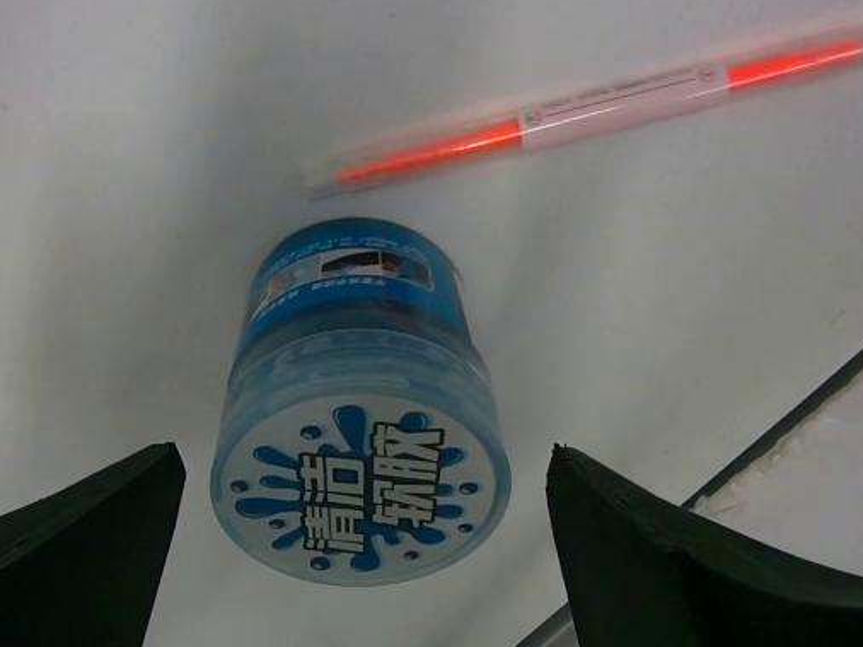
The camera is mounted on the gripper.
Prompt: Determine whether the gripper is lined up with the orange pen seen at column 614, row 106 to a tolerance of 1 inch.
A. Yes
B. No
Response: B

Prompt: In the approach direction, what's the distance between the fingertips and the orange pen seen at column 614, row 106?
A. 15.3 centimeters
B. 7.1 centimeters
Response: B

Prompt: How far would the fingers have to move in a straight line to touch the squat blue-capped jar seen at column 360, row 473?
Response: 1.2 centimeters

